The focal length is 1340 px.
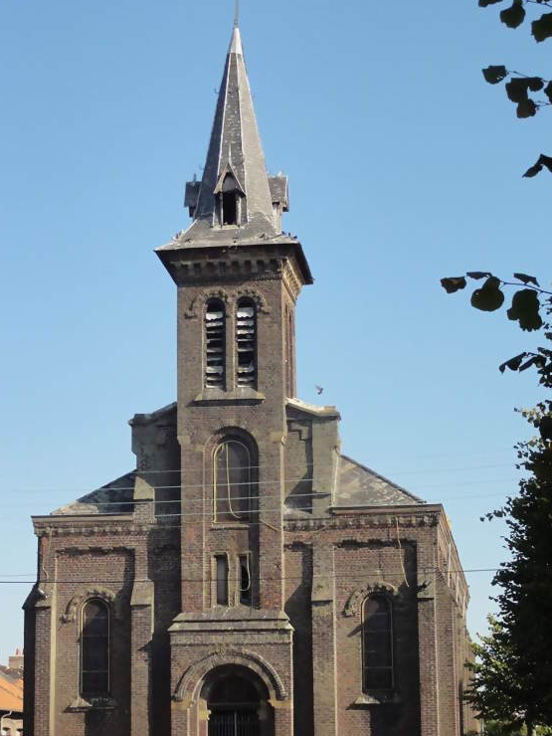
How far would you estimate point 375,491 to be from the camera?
45.5 meters

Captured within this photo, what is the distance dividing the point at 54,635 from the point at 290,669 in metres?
8.10

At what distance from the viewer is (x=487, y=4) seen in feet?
30.9

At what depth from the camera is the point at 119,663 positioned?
145 feet

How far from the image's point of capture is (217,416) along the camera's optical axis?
1792 inches

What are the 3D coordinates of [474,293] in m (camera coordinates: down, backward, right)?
(-0.54, -9.74, 1.44)

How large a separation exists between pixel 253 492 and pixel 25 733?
1094cm

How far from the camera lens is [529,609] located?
2492 centimetres

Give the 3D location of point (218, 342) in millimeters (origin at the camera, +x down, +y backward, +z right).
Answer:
(-878, -46408, -1999)

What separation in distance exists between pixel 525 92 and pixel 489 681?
35.3 m

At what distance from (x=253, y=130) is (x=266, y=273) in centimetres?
627

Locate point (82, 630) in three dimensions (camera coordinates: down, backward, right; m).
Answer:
(8.79, -44.74, -6.51)

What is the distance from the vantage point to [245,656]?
140 feet

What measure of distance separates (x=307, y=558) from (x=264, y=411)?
204 inches

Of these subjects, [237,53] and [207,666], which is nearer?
[207,666]

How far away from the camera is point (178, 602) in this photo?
44323mm

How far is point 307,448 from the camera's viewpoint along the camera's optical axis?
1810 inches

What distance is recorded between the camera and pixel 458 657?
163 feet

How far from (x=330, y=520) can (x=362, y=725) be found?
6671 millimetres
